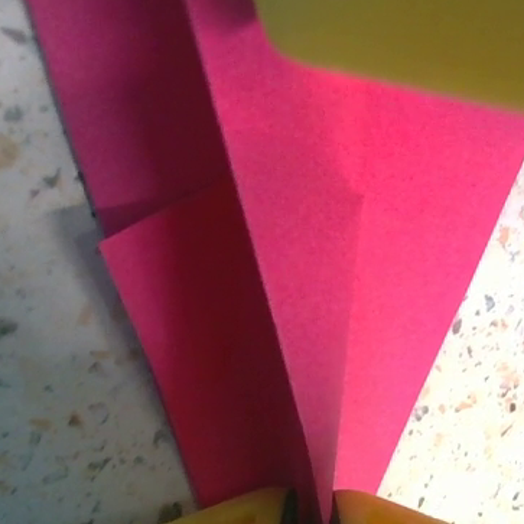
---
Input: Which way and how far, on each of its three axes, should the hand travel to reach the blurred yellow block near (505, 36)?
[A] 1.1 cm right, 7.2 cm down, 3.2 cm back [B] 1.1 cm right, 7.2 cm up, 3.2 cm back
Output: [B]
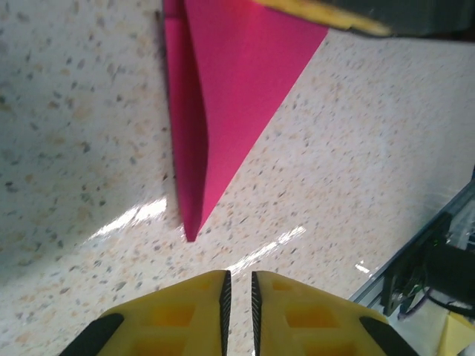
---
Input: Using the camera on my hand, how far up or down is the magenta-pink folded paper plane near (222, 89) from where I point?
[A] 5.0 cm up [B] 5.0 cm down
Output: [A]
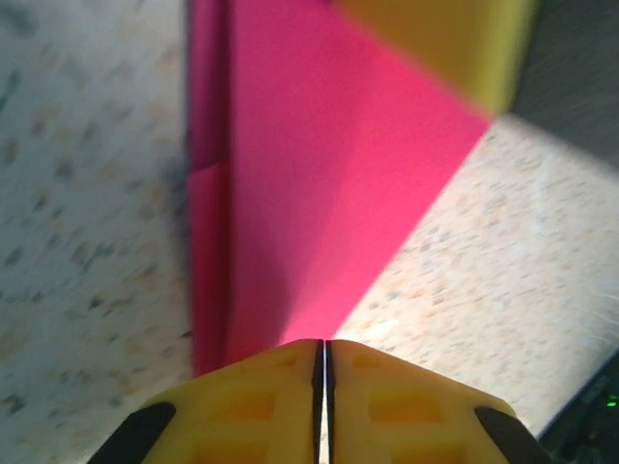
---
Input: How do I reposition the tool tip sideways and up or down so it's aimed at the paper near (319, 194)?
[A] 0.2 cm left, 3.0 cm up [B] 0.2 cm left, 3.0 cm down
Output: [A]
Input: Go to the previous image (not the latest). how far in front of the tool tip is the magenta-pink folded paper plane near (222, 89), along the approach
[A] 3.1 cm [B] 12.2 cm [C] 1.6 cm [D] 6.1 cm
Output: [D]
